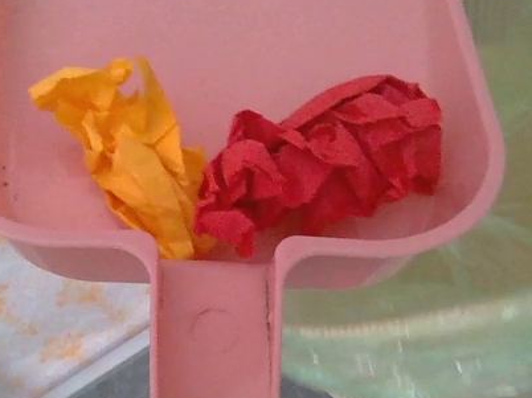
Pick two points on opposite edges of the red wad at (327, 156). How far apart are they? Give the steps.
Actual span ≈ 6.4 cm
Edge pixels: (200, 199), (441, 118)
Span in the image = √((441 - 200)² + (199 - 118)²) = 254 px
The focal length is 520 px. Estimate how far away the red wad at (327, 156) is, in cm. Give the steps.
Depth = focal length × actual span / span in the image = 520 × 6.4 / 254 = 13.1 cm
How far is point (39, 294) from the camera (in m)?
0.50
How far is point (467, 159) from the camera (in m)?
0.13
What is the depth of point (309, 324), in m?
0.20
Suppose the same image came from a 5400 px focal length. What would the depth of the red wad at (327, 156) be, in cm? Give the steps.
Depth = focal length × actual span / span in the image = 5400 × 6.4 / 254 = 136.1 cm
